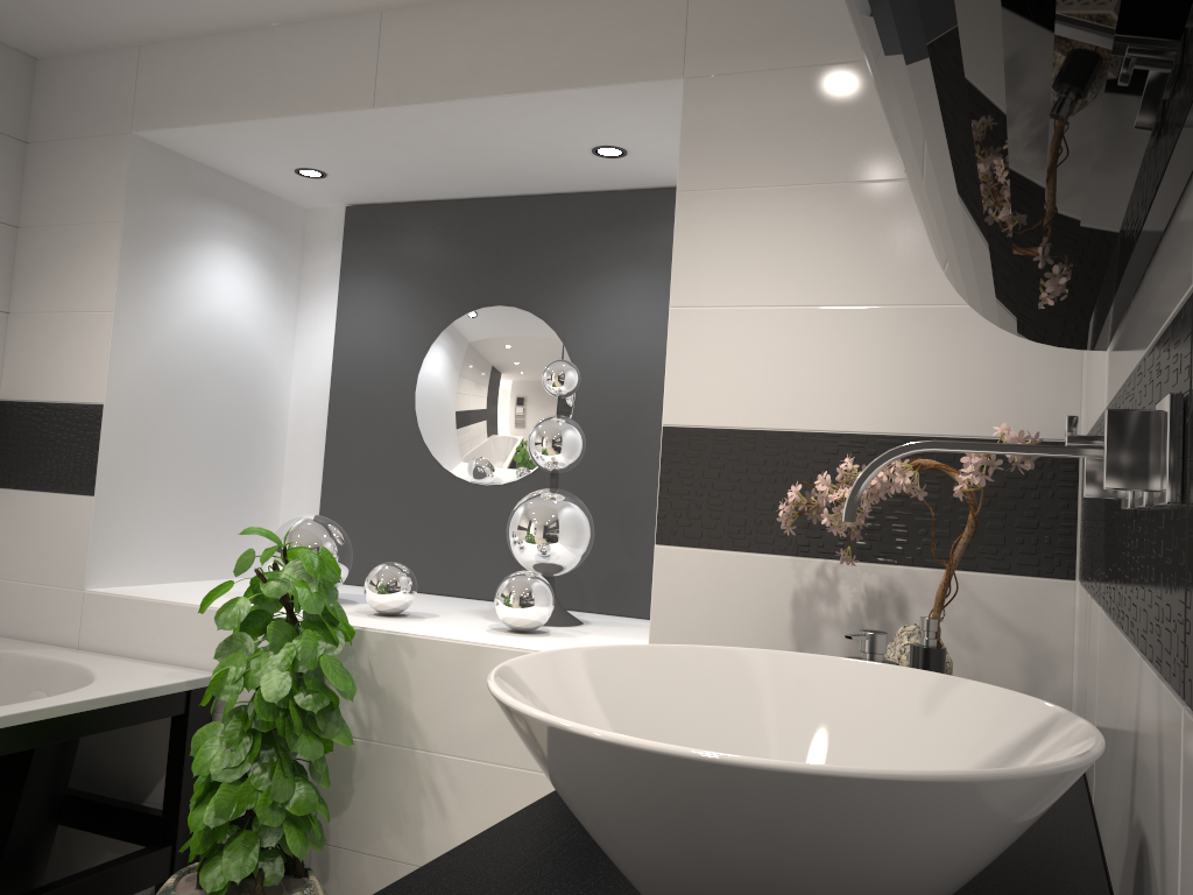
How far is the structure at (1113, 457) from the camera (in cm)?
93.4
